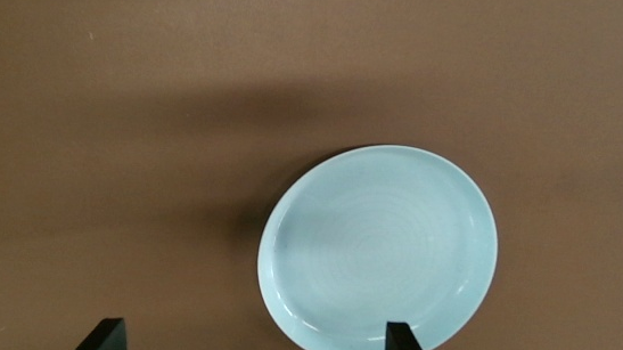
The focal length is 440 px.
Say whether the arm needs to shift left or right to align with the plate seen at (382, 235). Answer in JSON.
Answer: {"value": "right"}
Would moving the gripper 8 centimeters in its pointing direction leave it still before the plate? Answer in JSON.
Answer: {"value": true}
